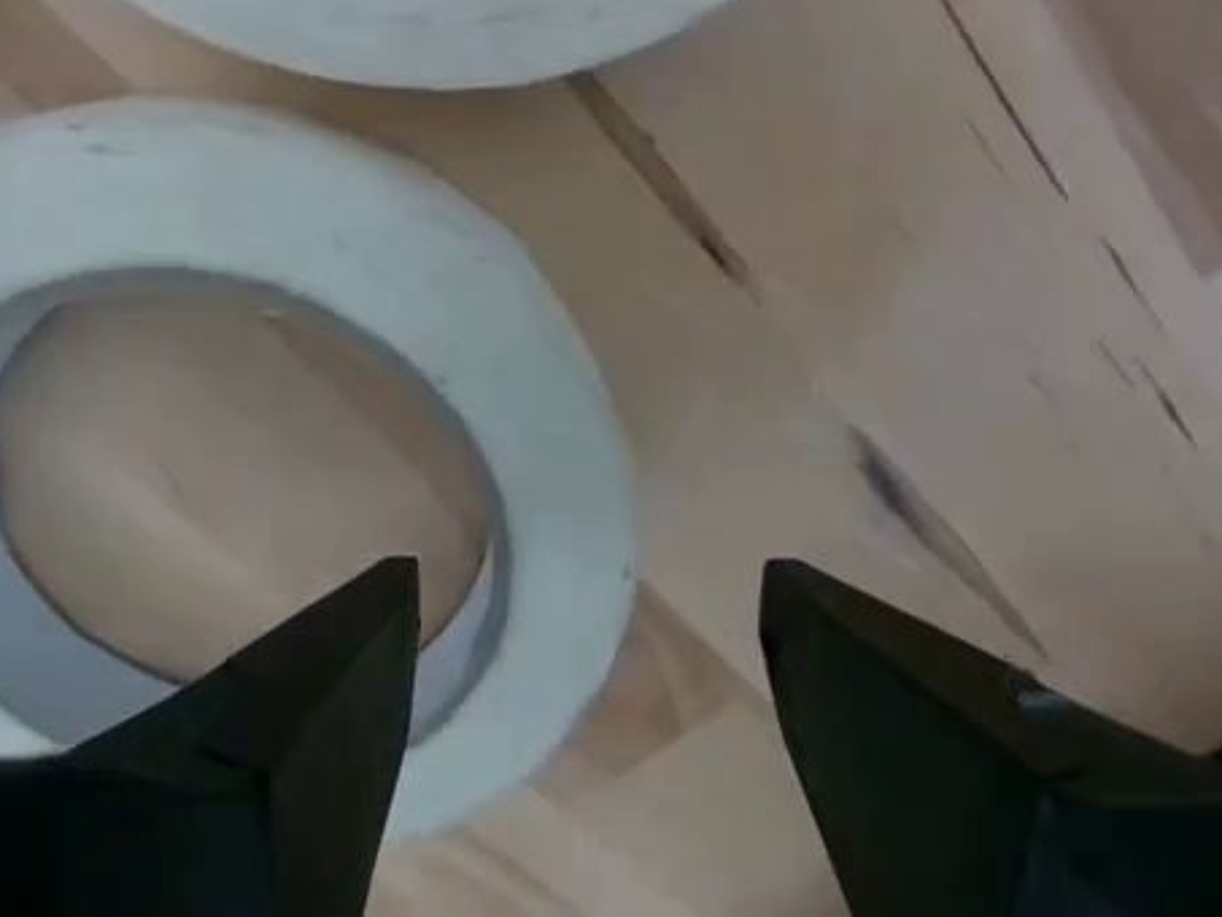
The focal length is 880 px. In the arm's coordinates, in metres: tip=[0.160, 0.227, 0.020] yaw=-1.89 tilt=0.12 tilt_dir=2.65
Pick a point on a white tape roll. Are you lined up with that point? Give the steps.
White tape roll: pixel (125, 192)
Where the gripper would land: (591, 544)
Offset right in the picture ≈ -0.052 m
Offset up in the picture ≈ 0.047 m
Picture right, in the arm's axes = (cos(yaw), sin(yaw)) = (cos(-1.89), sin(-1.89)) = (-0.314, -0.949)
Picture up, in the arm's axes = (-sin(yaw), cos(yaw)) = (0.949, -0.314)
Move = offset right × picture right + offset up × picture up = -0.052 × (-0.314, -0.949) + 0.047 × (0.949, -0.314) = (0.061, 0.035) m
New position = tip + move = (0.160, 0.227) + (0.061, 0.035) = (0.221, 0.262) m
Distance to move = √(0.061² + 0.035²) = 0.070 m
Lined up (within 0.02 m)? 0.070 ≥ 0.02, so no
